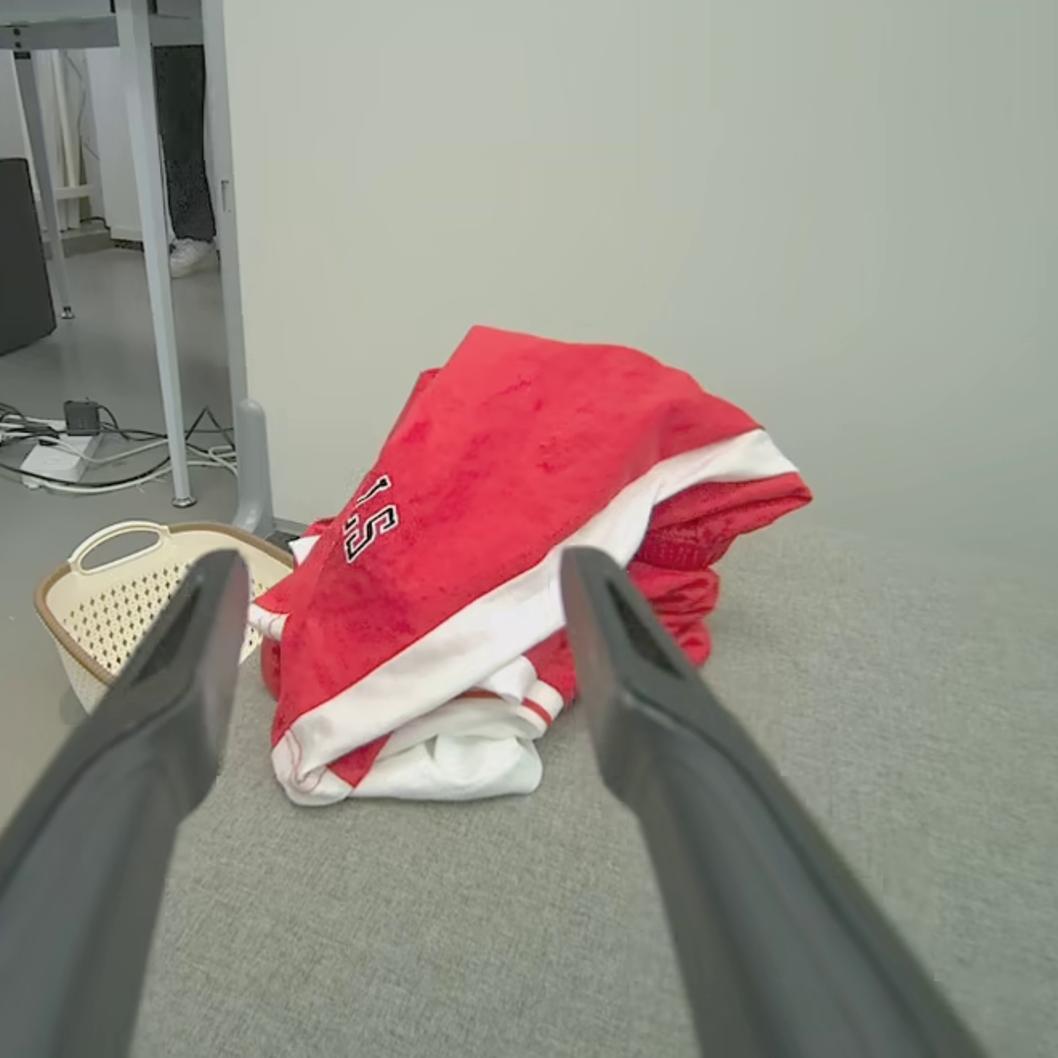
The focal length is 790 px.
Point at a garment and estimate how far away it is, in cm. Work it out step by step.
Pixel: (560, 443)
Edge pixels: (352, 796), (675, 371)
Size in pixels = sqrt((675 - 352)^2 + (796 - 371)^2) = 534 px
Physical size ≈ 21.0 cm
Depth = focal length * physical size / size in pixels = 790 * 21.0 / 534 = 31.1 cm
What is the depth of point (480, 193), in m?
0.805
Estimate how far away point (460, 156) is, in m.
0.798
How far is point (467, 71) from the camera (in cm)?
76.1
